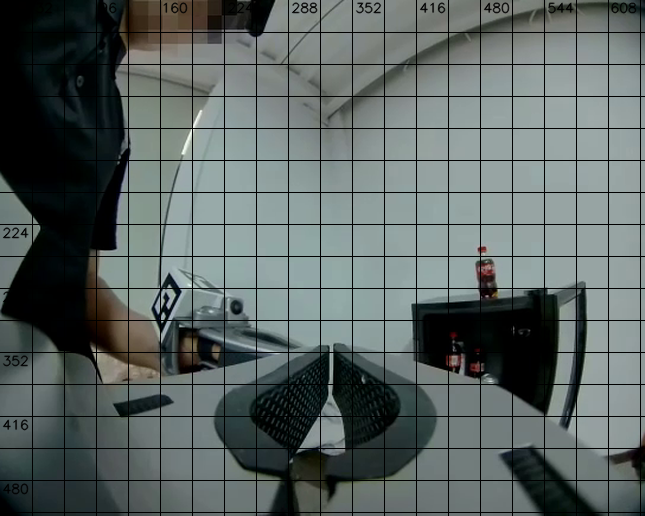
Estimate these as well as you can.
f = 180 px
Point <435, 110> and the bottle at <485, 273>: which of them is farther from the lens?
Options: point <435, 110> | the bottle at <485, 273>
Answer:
point <435, 110>
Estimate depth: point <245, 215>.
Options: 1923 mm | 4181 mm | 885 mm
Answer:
885 mm
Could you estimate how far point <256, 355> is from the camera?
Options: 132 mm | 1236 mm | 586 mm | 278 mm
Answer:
132 mm
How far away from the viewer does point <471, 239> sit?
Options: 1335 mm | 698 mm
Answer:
698 mm
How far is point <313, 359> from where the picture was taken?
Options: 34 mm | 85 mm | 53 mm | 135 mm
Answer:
85 mm
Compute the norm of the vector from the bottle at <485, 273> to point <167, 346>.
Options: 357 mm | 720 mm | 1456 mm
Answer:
720 mm
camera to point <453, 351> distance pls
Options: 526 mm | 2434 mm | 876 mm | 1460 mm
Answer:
526 mm
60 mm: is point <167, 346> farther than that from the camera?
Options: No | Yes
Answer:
Yes
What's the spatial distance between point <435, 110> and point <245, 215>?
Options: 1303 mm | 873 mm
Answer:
1303 mm
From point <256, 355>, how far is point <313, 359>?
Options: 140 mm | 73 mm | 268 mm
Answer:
73 mm
